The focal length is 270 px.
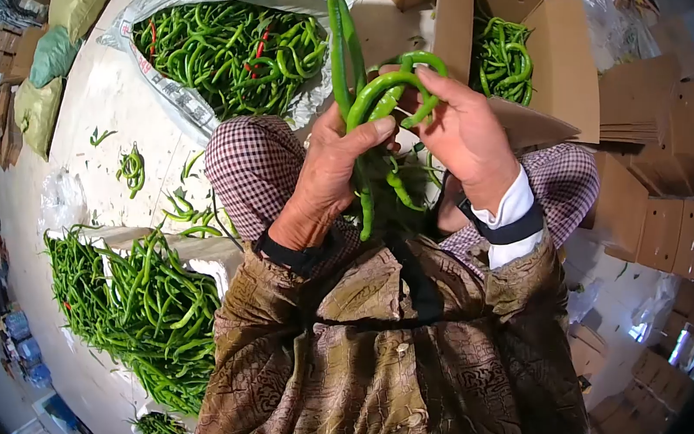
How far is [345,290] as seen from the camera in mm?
376

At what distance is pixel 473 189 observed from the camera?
0.24m

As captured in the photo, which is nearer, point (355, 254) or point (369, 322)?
point (369, 322)

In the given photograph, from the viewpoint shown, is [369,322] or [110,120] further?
[110,120]

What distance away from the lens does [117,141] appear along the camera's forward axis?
0.78 m

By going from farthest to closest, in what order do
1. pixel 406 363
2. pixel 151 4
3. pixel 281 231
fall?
pixel 151 4 > pixel 281 231 > pixel 406 363

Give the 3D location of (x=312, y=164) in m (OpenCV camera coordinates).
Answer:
(-0.032, -0.049, 0.250)

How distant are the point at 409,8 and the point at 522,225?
0.73 metres

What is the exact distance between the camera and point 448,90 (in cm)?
19.6

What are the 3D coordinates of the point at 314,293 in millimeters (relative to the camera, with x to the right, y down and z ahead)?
(-50, 121, 411)

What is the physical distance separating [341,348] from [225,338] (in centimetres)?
13.8

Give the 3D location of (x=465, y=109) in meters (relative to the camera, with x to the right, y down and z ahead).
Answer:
(0.100, -0.086, 0.195)

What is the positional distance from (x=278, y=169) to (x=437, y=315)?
27.5 cm

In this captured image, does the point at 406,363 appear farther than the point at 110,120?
No

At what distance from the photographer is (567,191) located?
28.7 centimetres

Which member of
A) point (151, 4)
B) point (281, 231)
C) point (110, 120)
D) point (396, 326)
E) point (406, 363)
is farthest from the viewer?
point (110, 120)

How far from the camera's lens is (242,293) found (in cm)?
30.1

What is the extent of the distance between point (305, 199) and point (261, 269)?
101mm

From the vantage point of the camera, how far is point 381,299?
333mm

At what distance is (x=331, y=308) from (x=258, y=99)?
1.768ft

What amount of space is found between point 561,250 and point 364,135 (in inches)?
29.71

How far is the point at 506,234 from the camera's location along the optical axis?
0.766 ft

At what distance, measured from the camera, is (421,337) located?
0.27 metres
